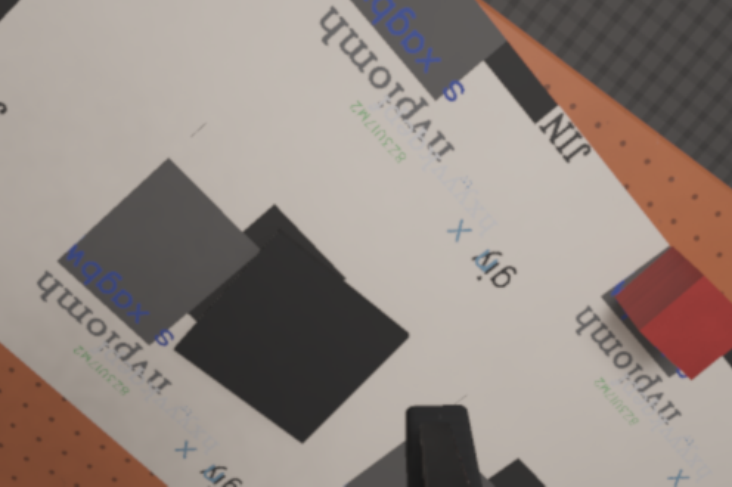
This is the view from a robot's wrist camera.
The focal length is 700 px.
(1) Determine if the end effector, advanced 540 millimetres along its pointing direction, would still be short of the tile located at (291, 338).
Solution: No
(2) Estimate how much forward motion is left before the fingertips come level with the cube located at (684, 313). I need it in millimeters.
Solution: About 186 millimetres along the axis.
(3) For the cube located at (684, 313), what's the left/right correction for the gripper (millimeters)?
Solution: Maybe 172 millimetres right.
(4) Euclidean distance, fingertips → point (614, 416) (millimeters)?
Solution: About 316 millimetres straight-line.
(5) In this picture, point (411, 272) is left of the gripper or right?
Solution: Easy: right.
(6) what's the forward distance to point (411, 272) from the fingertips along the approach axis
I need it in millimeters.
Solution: 226 millimetres from the fingertips.
